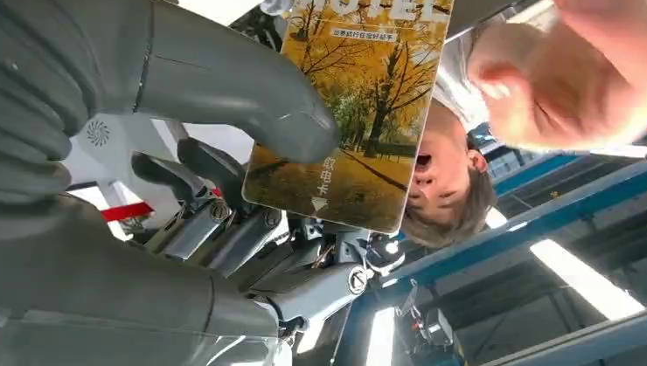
1. Please report the distance between the lens and pixel column 135, row 136.
1.438 m from the camera.
2. What's the distance from my viewpoint to pixel column 309, row 202?
0.125 m or so.
3. Quick one: depth of pixel column 204, row 3?
Its depth is about 0.525 m.
4. What is the distance between pixel column 451, row 350 and pixel column 204, row 3, measured point to point?
roughly 2.279 m
5. How far away from the viewer does pixel column 451, row 350 sit?
I'd say 2.194 m.
